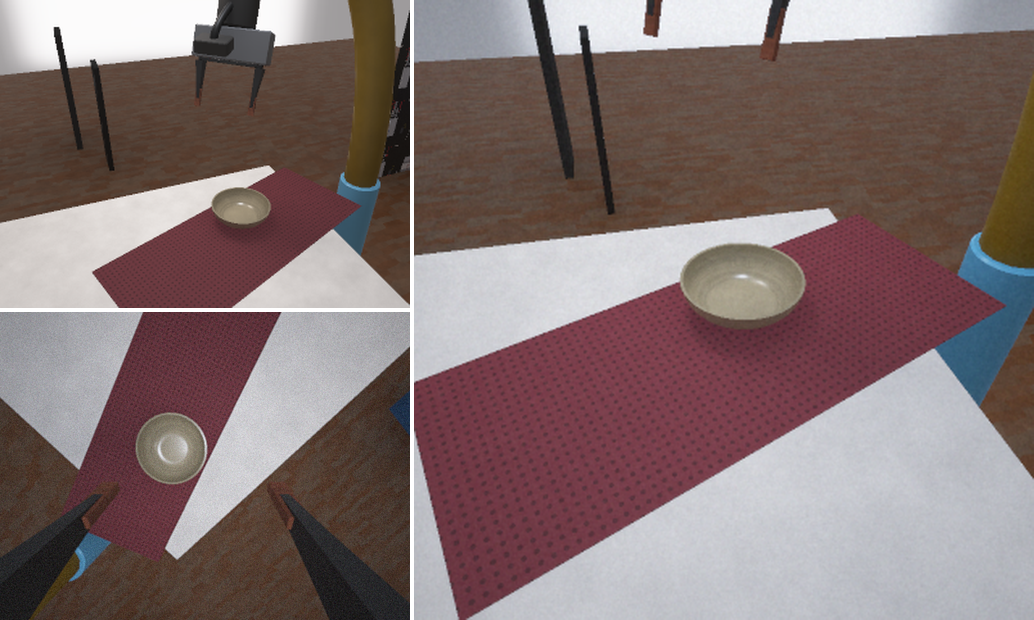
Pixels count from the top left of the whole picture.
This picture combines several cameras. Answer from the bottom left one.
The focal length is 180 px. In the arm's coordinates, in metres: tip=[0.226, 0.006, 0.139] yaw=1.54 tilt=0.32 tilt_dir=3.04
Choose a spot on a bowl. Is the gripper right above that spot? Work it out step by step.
Bowl: at (171, 448)
Spot straight below the gripper: (200, 457)
Offset right in the picture ≈ -0.056 m
Offset up in the picture ≈ 0.017 m
Picture right, in the arm's axes = (cos(yaw), sin(yaw)) = (cos(1.54), sin(1.54)) = (0.031, 1.000)
Picture up, in the arm's axes = (-sin(yaw), cos(yaw)) = (-1.000, 0.031)
Move = offset right * picture right + offset up * picture up = -0.056 * (0.031, 1.000) + 0.017 * (-1.000, 0.031) = (-0.019, -0.055) m
Target = tip + move = (0.226, 0.006) + (-0.019, -0.055) = (0.207, -0.049) m
Distance to move = sqrt((-0.019)^2 + (-0.055)^2) = 0.058 m
Lined up (within 0.02 m)? 0.058 >= 0.02, so no
